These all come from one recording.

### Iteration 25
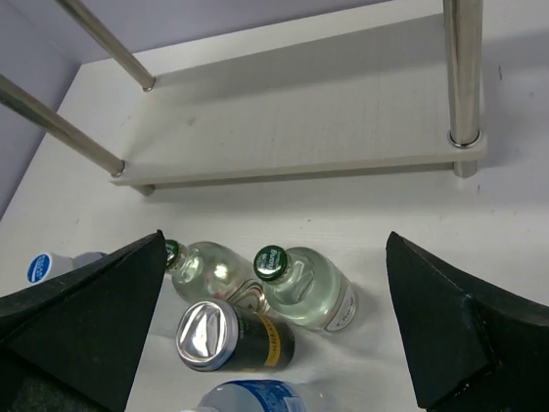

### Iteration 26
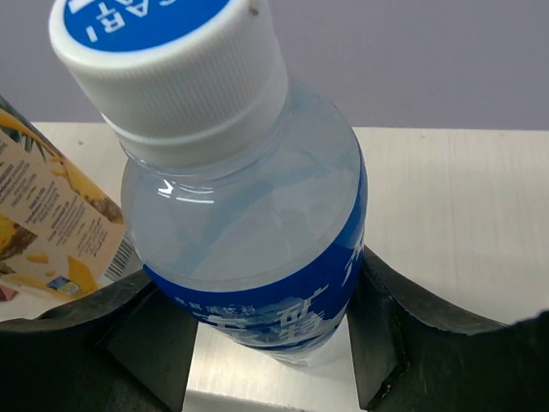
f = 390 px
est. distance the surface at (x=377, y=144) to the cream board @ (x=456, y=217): 7.6 centimeters
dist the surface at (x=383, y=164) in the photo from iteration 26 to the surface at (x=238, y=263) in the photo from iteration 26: 21.3 centimeters
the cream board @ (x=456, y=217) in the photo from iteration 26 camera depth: 23.9 centimeters
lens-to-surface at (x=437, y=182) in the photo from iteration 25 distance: 42.8 centimeters
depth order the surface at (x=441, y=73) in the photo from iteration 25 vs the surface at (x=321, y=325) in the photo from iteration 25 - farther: The surface at (x=441, y=73) in the photo from iteration 25
